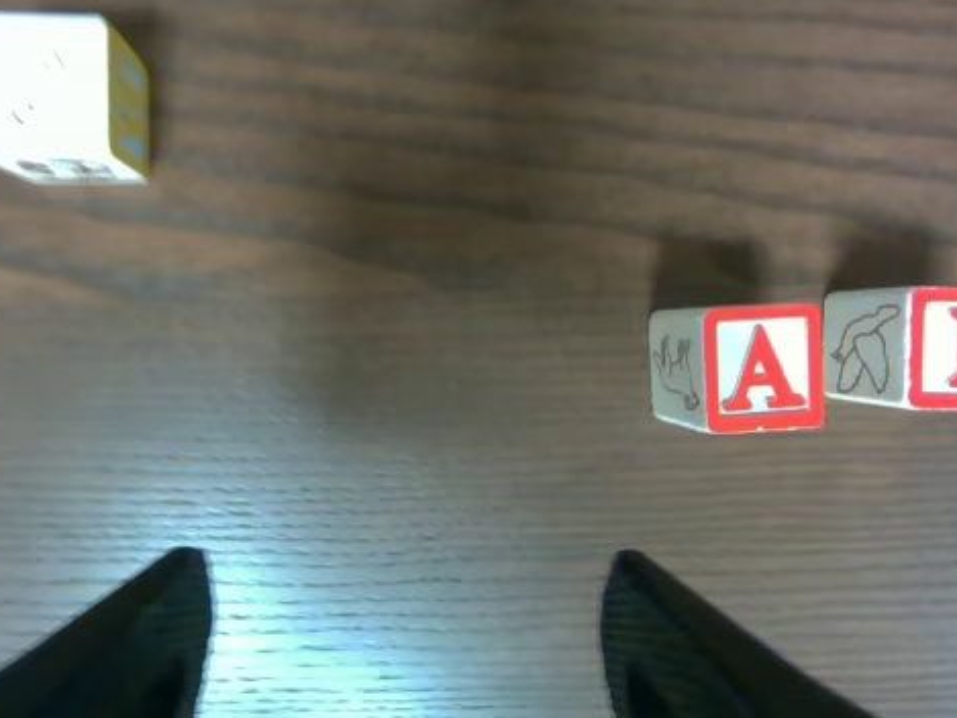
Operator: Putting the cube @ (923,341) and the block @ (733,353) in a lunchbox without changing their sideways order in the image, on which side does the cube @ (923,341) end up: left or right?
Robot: right
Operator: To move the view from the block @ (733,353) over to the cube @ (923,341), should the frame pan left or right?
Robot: right
